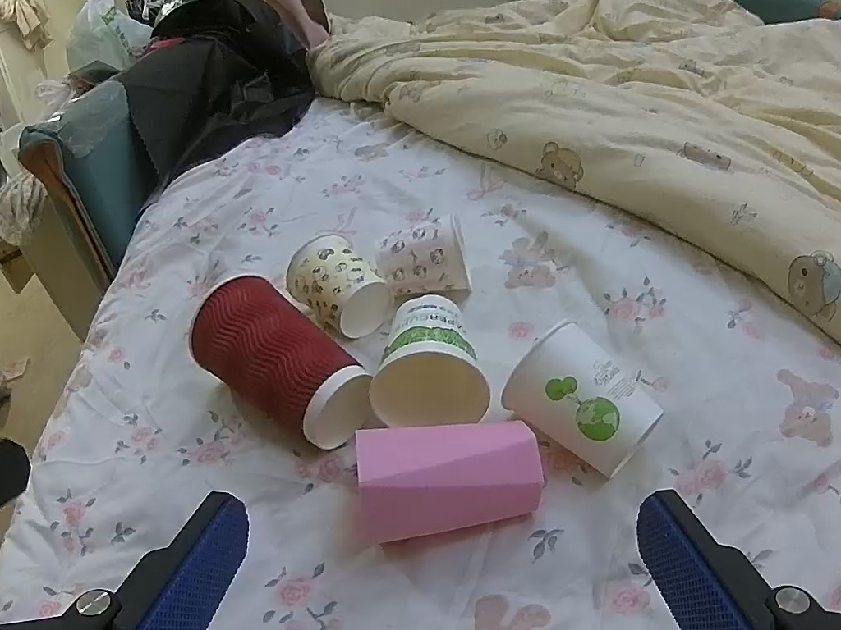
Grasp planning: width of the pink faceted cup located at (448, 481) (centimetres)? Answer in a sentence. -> The pink faceted cup located at (448, 481) is approximately 5.7 centimetres in width.
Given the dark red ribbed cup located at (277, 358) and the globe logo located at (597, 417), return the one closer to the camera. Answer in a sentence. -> The dark red ribbed cup located at (277, 358) and the globe logo located at (597, 417) differ in depth, and the closer of them is the globe logo.
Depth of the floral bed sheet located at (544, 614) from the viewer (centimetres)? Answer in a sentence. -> Seen from the camera, the floral bed sheet located at (544, 614) lies at a depth of 23.5 centimetres.
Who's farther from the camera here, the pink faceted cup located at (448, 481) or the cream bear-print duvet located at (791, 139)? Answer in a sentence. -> In terms of distance to the camera, between the pink faceted cup located at (448, 481) and the cream bear-print duvet located at (791, 139) the larger belongs to the cream bear-print duvet.
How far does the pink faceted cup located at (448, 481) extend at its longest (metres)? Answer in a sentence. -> The actual length of the pink faceted cup located at (448, 481) is close to 0.097 metres.
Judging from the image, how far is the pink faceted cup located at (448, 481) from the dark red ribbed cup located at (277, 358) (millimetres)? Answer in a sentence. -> Taking depth into account, the pink faceted cup located at (448, 481) and the dark red ribbed cup located at (277, 358) are 141 millimetres apart.
